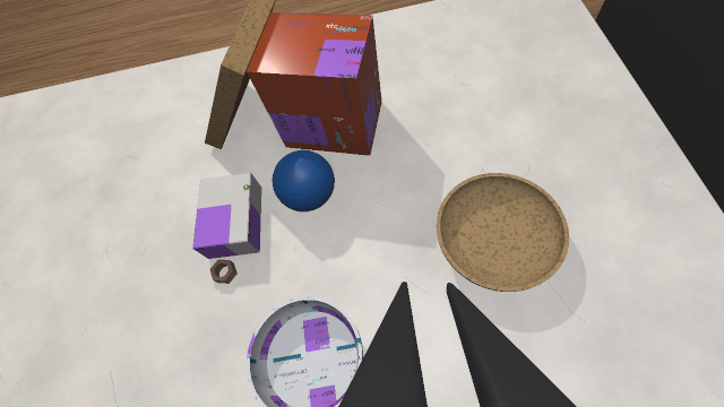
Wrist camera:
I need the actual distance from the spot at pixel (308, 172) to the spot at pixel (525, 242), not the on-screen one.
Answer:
19.4 cm.
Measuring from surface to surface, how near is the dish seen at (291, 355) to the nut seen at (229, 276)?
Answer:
6.2 cm.
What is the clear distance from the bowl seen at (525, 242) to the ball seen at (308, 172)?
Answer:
9.6 cm.
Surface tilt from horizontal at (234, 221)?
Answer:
0°.
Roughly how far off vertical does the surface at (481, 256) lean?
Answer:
90°.
